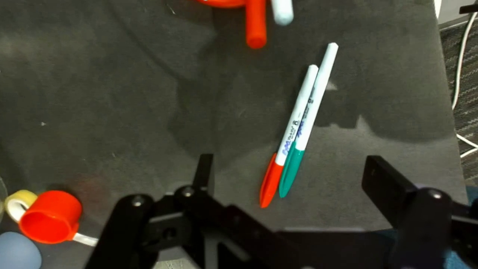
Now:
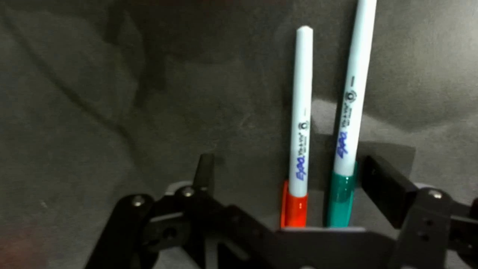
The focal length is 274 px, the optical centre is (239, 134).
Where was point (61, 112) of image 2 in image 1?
[131, 97]
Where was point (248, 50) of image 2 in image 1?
[246, 70]
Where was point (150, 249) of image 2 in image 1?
on the gripper
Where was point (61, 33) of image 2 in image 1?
[137, 51]
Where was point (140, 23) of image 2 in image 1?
[183, 49]
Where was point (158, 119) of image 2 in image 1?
[189, 107]
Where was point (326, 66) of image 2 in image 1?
[293, 84]
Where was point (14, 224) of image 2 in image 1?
[93, 166]
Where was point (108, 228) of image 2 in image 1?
on the gripper
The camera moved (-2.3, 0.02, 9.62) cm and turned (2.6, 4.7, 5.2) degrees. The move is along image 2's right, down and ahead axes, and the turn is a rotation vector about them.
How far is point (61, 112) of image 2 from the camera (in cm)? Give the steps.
In image 1: (131, 97)
Lens distortion: small
Without the rotation = (131, 97) rotated by (-2.6, -4.7, -5.2) degrees = (102, 120)
Disparity in x = 102 − 61 = 41 px
Pixels from centre = 102 − 239 = -137 px
Depth = (focal length × move right − pixels from centre × move ahead) ÷ disparity = (274 × (-2.3) − (-137) × 9.62) ÷ 41 = (-630.2 − (-1317.94)) ÷ 41 = 687.74 ÷ 41 = 16.8 cm
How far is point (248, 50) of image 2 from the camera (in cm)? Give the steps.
In image 1: (246, 70)
Lens distortion: small
Without the rotation = (246, 70) rotated by (-2.6, -4.7, -5.2) degrees = (218, 84)
Disparity in y = 84 − 50 = 34 px
Pixels from centre = 84 − 134 = -50 px
Depth = (focal length × move down − pixels from centre × move ahead) ÷ disparity = (274 × 0.02 − (-50) × 9.62) ÷ 34 = (5.48 − (-481)) ÷ 34 = 486.48 ÷ 34 = 14.3 cm
